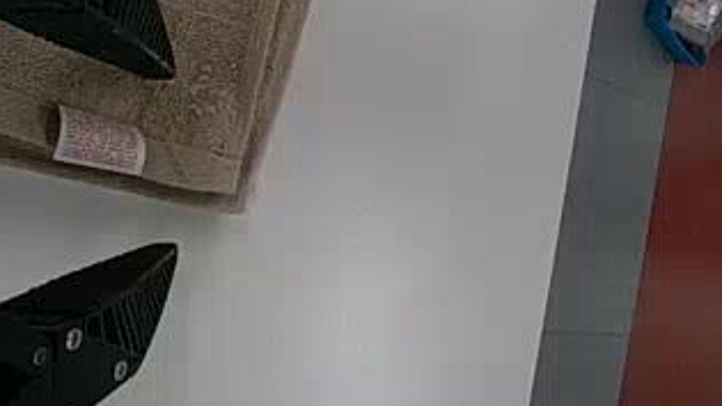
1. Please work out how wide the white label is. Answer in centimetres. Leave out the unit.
1.7
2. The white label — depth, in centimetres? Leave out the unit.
16.3
